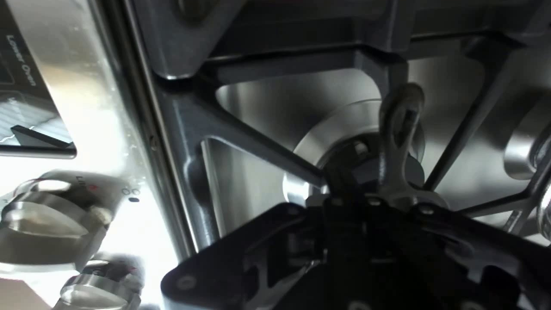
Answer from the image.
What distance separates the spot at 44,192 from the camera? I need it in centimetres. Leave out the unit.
16.6
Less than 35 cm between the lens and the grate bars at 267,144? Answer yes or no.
Yes
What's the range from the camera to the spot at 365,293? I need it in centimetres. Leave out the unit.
7.3
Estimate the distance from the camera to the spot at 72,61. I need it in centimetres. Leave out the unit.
12.5
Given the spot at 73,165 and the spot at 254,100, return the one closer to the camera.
spot at 73,165
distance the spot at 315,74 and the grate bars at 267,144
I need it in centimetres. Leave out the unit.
9.2
